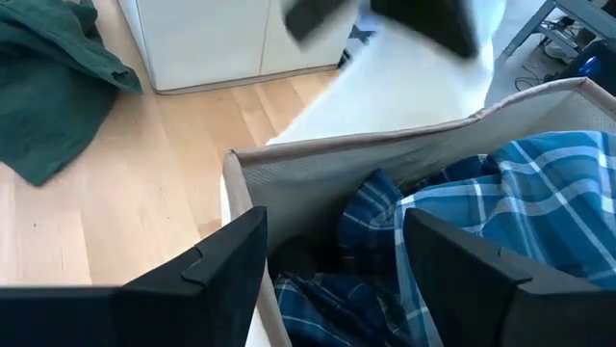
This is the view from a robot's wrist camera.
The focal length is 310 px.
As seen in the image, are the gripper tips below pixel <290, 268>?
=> No.
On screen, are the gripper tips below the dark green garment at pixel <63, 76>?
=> Yes.
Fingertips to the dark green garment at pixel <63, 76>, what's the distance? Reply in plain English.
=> The Euclidean distance from the gripper fingertips to the dark green garment at pixel <63, 76> is 39.1 cm.
